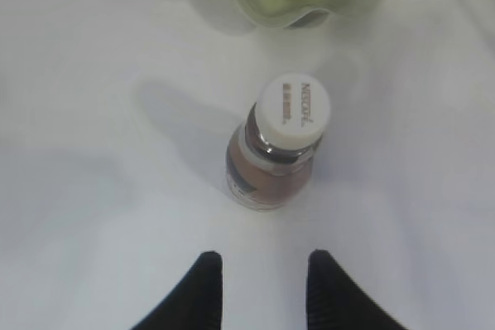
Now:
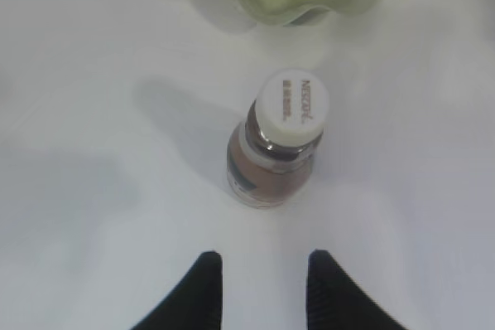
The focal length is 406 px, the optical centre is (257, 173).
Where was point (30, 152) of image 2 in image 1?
[29, 153]
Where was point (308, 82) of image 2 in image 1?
[308, 85]
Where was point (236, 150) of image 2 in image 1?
[235, 153]
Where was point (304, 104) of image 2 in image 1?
[304, 108]
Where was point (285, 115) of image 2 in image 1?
[285, 119]
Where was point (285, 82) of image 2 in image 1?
[285, 85]
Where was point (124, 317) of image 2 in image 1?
[123, 319]
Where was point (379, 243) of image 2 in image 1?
[378, 245]
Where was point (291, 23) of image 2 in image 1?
[291, 25]
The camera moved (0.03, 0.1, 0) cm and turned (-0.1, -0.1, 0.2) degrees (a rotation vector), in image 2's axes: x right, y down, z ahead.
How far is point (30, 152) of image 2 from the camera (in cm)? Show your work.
Match in image 1: (29, 153)
Lens distortion: small
With the camera's turn undone = (29, 153) rotated by (0.1, 0.1, -0.2) degrees = (30, 153)
Disparity in y = 153 − 152 = 1 px, too small to triangulate
Estimated depth ≈ 32.5 cm
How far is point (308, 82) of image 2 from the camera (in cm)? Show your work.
Match in image 1: (308, 85)
Lens distortion: small
With the camera's turn undone = (308, 85) rotated by (0.1, 0.1, -0.2) degrees = (308, 84)
Disparity in y = 84 − 82 = 2 px, too small to triangulate
Estimated depth ≈ 17.4 cm
